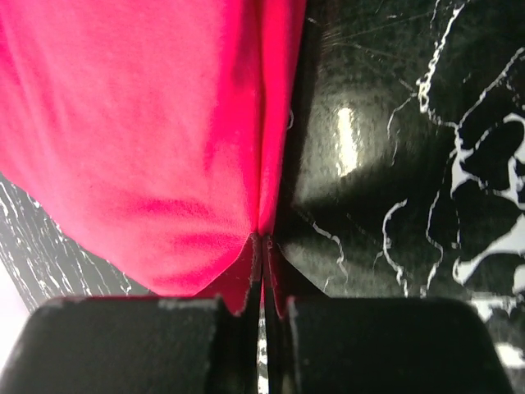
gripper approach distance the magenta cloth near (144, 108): 1.6in
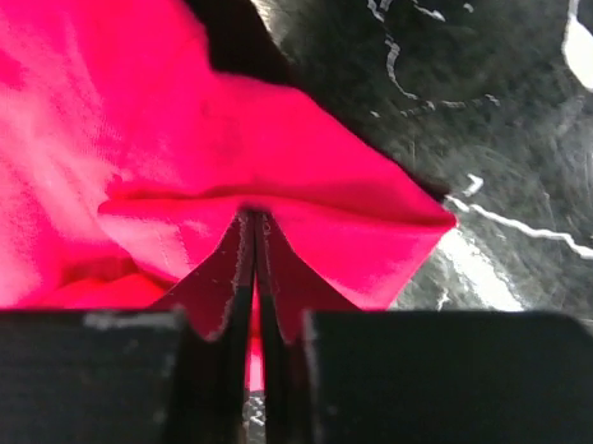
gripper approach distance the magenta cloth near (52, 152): 0.5in
